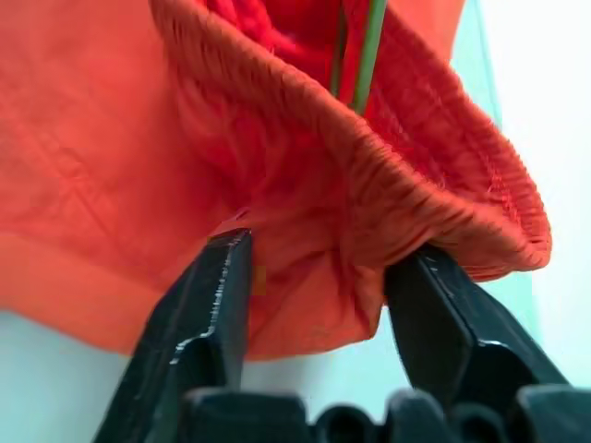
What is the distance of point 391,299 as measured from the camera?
3.37 inches

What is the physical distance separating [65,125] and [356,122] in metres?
0.12

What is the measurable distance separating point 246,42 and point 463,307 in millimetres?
64

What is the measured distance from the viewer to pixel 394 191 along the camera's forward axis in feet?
0.21

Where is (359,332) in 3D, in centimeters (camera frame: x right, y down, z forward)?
(1.9, 3.1, 10.0)

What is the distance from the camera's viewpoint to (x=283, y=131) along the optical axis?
3.64 inches

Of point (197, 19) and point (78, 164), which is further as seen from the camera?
point (78, 164)

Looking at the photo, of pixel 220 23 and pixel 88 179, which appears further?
pixel 88 179

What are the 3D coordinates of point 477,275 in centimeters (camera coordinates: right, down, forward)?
(4.4, 1.3, 8.5)

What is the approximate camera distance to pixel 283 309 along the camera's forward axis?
0.335 ft

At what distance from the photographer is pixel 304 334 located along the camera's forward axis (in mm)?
102

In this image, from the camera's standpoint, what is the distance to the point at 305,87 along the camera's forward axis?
6.7 centimetres

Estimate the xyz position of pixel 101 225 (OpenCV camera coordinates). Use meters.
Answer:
(-0.066, 0.002, 0.127)

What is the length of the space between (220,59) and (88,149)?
8.2 cm

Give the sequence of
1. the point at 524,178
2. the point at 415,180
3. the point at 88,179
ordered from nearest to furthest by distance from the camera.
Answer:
the point at 415,180, the point at 524,178, the point at 88,179

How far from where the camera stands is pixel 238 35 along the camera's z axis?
0.07m

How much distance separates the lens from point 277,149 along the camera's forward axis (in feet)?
0.33

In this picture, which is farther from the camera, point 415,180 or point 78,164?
point 78,164

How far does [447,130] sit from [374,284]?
0.167 feet

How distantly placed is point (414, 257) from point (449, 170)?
0.140 ft

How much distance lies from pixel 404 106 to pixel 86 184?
0.11m

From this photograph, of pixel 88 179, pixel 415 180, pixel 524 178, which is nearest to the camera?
pixel 415 180

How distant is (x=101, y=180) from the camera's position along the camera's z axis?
0.435 feet
